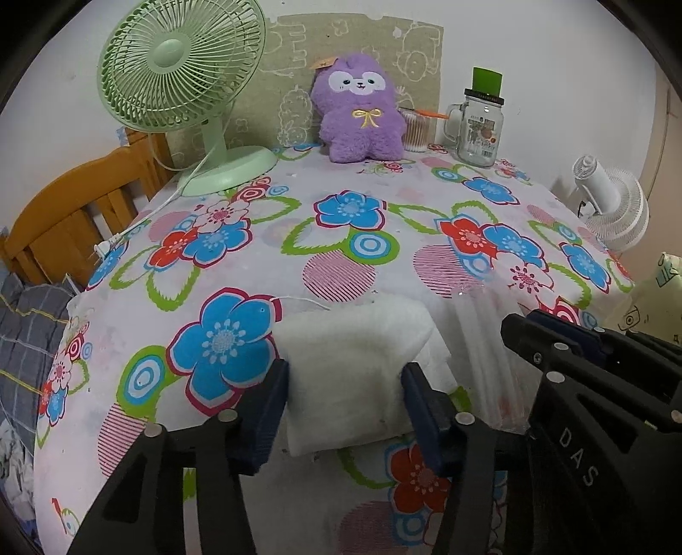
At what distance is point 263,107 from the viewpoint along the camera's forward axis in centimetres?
38.6

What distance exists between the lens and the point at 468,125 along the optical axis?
0.341 m

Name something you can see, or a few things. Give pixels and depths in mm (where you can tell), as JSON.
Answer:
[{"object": "folded white cloth", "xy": [358, 362], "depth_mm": 120}, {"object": "glass mug", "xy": [479, 128]}, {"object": "plush", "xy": [359, 109], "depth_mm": 316}, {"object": "floral tabletop", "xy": [350, 239], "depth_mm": 227}, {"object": "desk fan", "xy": [180, 72]}, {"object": "white fan", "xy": [614, 205]}]

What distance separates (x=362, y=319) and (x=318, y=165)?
31.8cm

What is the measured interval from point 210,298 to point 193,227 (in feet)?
0.421

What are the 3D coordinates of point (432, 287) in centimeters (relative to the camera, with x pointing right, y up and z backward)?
(6.6, 0.9, -18.7)

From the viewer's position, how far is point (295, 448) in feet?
0.351

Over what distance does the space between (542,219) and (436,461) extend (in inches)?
13.85

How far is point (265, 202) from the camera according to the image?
283 mm

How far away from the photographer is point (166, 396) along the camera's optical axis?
129 mm

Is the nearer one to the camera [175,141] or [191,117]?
[191,117]

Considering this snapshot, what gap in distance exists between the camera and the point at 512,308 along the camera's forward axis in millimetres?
171

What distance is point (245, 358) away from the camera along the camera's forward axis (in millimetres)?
150

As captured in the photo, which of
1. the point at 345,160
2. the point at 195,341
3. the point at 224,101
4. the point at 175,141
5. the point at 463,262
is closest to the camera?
the point at 195,341

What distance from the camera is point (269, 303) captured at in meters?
0.179

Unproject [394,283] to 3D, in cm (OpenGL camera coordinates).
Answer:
(3.7, 1.1, -18.9)

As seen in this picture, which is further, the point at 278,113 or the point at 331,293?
the point at 278,113

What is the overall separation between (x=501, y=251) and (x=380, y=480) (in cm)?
21.9
